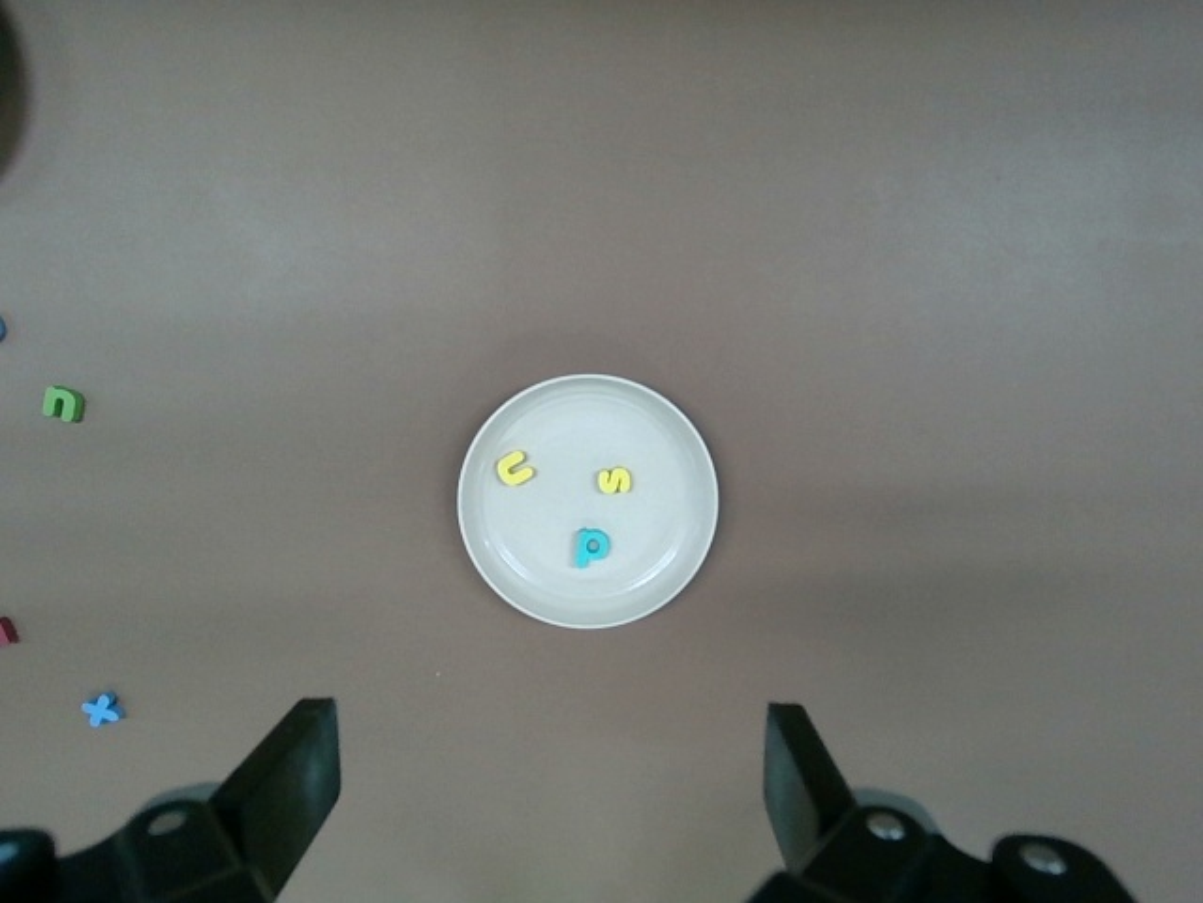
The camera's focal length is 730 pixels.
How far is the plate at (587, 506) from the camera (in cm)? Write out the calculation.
Real size ~ 19.8 cm
Edge pixels: (457, 501), (717, 501)
Size in the image = 717 - 457 = 260 px
Depth = focal length * real size / size in the image = 730 * 19.8 / 260 = 55.6 cm
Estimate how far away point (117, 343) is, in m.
0.555
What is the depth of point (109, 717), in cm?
59.4
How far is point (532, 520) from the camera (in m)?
0.572
